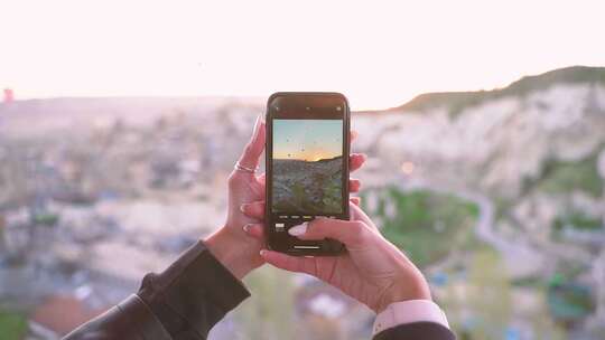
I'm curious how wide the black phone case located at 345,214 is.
7.3 centimetres
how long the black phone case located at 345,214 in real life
14.8 centimetres
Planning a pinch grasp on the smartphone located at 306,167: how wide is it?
7.7 centimetres
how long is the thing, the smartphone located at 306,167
15.5 centimetres
